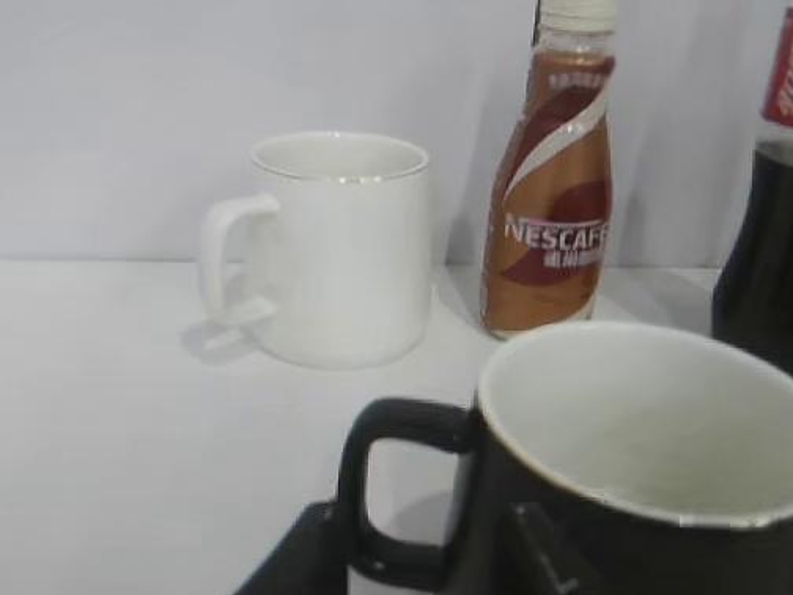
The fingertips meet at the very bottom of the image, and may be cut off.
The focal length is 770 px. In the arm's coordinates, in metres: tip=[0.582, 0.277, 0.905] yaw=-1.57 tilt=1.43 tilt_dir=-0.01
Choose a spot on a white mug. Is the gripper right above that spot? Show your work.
White mug: pixel (331, 249)
Where the gripper would land: below the picture
Gap right in the picture ≈ -0.032 m
Gap up in the picture ≈ 0.218 m
Picture right, in the arm's axes = (cos(yaw), sin(yaw)) = (cos(-1.57), sin(-1.57)) = (0.001, -1.000)
Picture up, in the arm's axes = (-sin(yaw), cos(yaw)) = (1.000, 0.001)
Move = gap right * picture right + gap up * picture up = -0.032 * (0.001, -1.000) + 0.218 * (1.000, 0.001) = (0.218, 0.032) m
Target = tip + move = (0.582, 0.277) + (0.218, 0.032) = (0.800, 0.309) m
Length of the move = sqrt(0.218^2 + 0.032^2) = 0.220 m
Lined up (within 0.02 m)? 0.220 >= 0.02, so no
